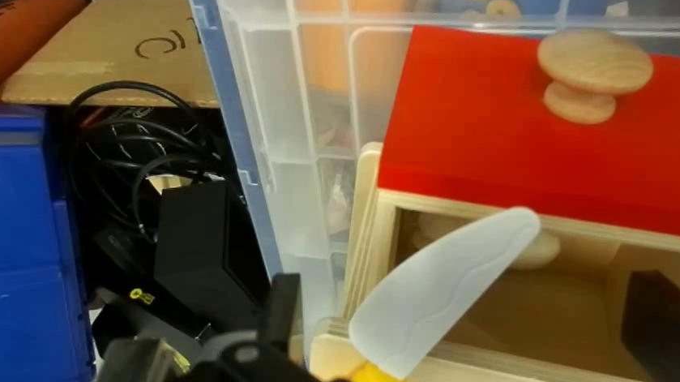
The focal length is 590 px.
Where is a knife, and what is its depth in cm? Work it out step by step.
Position in the image: (441, 290)
Endpoints: (402, 262), (464, 314)
Span in the image = √((464 - 402)² + (314 - 262)²) = 81 px
True span ≈ 2.4 cm
Depth = focal length · true span / span in the image = 590 · 2.4 / 81 = 17.5 cm
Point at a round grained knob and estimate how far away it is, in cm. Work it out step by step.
Position in the image: (592, 62)
Endpoints: (549, 77), (651, 77)
Span in the image = 651 - 549 = 102 px
True span ≈ 2.8 cm
Depth = focal length · true span / span in the image = 590 · 2.8 / 102 = 16.2 cm
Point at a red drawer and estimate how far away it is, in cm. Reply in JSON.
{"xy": [507, 144], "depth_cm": 17.3}
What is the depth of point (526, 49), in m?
0.210
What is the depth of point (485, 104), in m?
0.188
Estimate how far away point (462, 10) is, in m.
0.230
